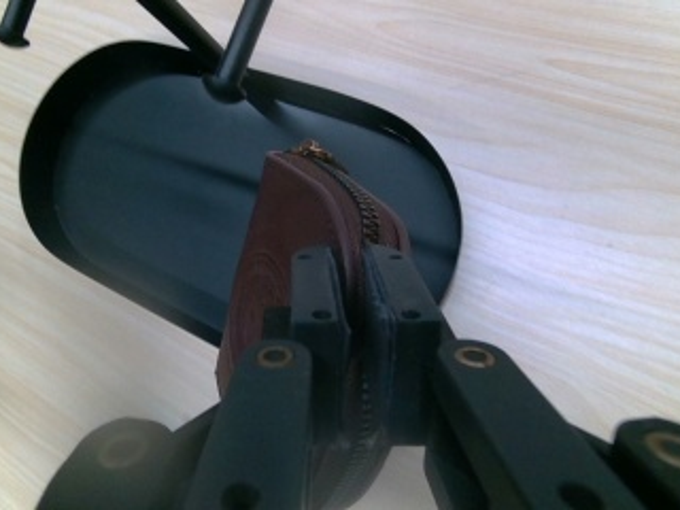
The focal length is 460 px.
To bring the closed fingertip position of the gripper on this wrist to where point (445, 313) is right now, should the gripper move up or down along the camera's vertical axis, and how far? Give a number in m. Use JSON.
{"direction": "down", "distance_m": 0.025}

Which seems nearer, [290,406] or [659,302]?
[290,406]

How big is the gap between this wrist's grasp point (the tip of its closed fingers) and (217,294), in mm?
185

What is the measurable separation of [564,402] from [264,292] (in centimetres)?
16.2

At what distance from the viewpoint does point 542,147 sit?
0.823 feet

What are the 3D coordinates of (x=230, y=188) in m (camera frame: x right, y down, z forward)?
(-0.070, -0.042, 0.288)

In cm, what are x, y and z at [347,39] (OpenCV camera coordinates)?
(0.4, -13.3, 28.5)

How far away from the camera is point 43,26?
34.8 centimetres

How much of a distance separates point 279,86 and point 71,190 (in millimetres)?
175

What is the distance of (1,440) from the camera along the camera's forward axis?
0.303 m

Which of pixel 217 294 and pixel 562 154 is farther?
pixel 217 294

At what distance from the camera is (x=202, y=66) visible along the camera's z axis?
29.5 cm

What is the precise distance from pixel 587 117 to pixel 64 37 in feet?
1.205

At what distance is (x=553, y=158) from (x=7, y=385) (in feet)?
1.245

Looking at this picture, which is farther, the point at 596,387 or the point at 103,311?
the point at 103,311

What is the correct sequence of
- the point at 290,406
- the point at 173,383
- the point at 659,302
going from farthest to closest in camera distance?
the point at 173,383
the point at 659,302
the point at 290,406

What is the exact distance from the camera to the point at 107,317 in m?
0.297

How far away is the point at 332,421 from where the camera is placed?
8.3 cm

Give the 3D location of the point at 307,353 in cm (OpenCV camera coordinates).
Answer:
(-0.5, 1.6, 7.4)

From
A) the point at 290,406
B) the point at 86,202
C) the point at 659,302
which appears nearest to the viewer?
the point at 290,406

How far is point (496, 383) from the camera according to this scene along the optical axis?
0.068m

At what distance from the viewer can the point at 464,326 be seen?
24.8 cm

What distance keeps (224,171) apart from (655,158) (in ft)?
0.770

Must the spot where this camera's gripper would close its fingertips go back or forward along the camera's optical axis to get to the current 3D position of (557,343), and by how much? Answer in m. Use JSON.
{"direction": "forward", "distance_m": 0.124}

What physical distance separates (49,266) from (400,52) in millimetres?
277

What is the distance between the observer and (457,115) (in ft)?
0.863

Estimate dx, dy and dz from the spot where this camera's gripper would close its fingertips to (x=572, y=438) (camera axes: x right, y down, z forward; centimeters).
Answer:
(2.8, 1.6, -5.6)
